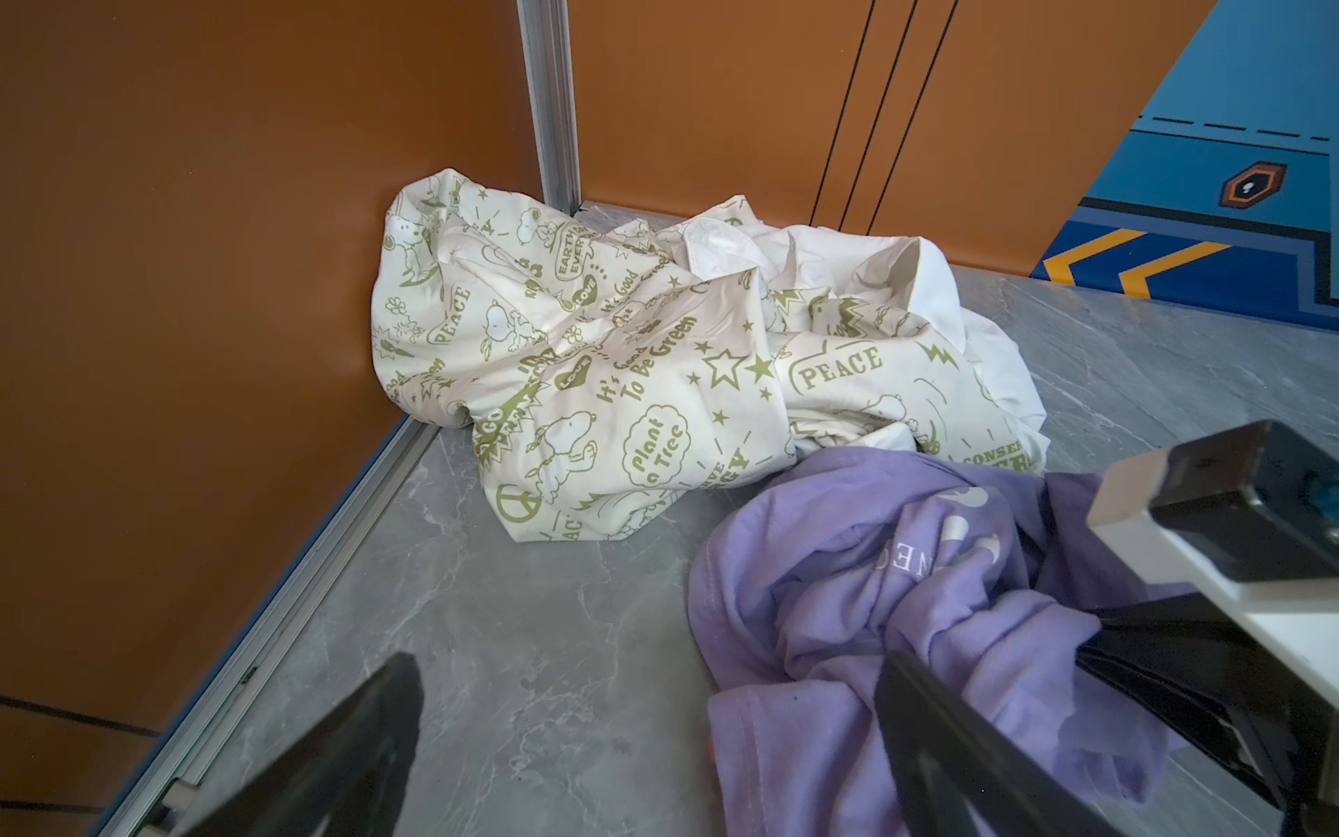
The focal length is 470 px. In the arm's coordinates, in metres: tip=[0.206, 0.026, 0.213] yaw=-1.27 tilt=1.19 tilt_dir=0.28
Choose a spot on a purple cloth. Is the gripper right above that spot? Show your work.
Purple cloth: pixel (890, 550)
Where the gripper would land: (636, 788)
Gap right in the image ≈ 0.124 m
Gap up in the image ≈ 0.080 m
Image right, in the arm's axes = (cos(yaw), sin(yaw)) = (cos(-1.27), sin(-1.27)) = (0.296, -0.955)
Image up, in the arm's axes = (-sin(yaw), cos(yaw)) = (0.955, 0.296)
Move = gap right × image right + gap up × image up = 0.124 × (0.296, -0.955) + 0.080 × (0.955, 0.296) = (0.113, -0.095) m
New position = tip + move = (0.206, 0.026) + (0.113, -0.095) = (0.319, -0.069) m
Length of the move = √(0.113² + (-0.095)²) = 0.148 m
Lined up (within 0.02 m)? 0.148 ≥ 0.02, so no
